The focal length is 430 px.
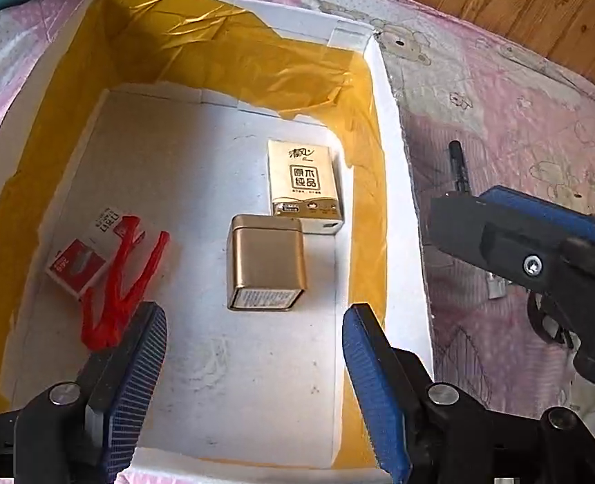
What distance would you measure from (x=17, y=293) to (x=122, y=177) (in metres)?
0.128

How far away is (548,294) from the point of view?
98 millimetres

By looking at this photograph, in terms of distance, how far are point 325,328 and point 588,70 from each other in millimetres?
682

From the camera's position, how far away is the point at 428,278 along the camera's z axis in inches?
13.52

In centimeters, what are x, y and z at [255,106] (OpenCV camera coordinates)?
(-3.7, -12.4, 37.3)

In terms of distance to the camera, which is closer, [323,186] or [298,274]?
[298,274]

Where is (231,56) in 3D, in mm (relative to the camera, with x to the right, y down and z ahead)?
(-53, -153, 324)

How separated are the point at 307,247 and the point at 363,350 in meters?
0.227

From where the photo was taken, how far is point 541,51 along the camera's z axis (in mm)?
580

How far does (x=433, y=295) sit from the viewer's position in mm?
338

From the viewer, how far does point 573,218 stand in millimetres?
128

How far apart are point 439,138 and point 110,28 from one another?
342 mm

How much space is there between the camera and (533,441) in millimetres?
70

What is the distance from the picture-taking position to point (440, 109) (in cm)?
45.7

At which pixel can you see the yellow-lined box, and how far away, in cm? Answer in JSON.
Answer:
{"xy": [399, 176], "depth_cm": 23.3}

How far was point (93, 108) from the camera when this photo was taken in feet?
1.047

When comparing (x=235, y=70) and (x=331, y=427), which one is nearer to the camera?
(x=331, y=427)

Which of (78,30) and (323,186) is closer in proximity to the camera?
(78,30)
